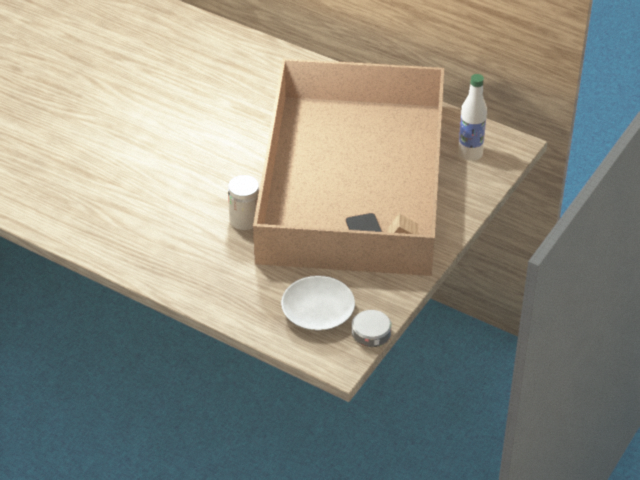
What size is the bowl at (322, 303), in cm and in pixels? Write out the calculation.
Physical size ≈ 15.7 cm
Edge pixels: (282, 303), (354, 303)
Apparent size = 354 - 282 = 72 px
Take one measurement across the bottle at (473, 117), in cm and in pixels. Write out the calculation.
Physical size ≈ 5.7 cm
Edge pixels: (461, 116), (485, 118)
Apparent size = √((485 - 461)² + (118 - 116)²) = 24 px
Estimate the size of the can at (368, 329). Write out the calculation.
Physical size ≈ 8.1 cm
Edge pixels: (352, 329), (390, 329)
Apparent size = 390 - 352 = 38 px
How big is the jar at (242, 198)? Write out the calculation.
Physical size ≈ 12.5 cm
Edge pixels: (237, 228), (246, 176)
Apparent size = √((246 - 237)² + (228 - 176)²) = 53 px
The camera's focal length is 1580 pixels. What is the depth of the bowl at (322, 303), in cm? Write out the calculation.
Depth = focal length × physical size / apparent size = 1580 × 15.7 / 72 = 344.5 cm
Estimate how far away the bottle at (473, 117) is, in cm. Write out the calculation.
Depth = focal length × physical size / apparent size = 1580 × 5.7 / 24 = 375.2 cm
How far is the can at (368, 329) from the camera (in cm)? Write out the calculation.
Depth = focal length × physical size / apparent size = 1580 × 8.1 / 38 = 336.8 cm
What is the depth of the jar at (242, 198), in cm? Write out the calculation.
Depth = focal length × physical size / apparent size = 1580 × 12.5 / 53 = 372.6 cm
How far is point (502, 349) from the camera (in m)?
4.530
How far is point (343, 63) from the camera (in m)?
3.893
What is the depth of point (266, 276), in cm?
353.6
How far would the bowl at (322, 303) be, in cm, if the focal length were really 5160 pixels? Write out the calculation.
Depth = focal length × physical size / apparent size = 5160 × 15.7 / 72 = 1125.2 cm
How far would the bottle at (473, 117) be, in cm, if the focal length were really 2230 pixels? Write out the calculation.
Depth = focal length × physical size / apparent size = 2230 × 5.7 / 24 = 529.6 cm
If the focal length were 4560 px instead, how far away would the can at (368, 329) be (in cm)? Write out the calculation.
Depth = focal length × physical size / apparent size = 4560 × 8.1 / 38 = 972.0 cm
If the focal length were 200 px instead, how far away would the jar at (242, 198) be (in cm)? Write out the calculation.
Depth = focal length × physical size / apparent size = 200 × 12.5 / 53 = 47.2 cm
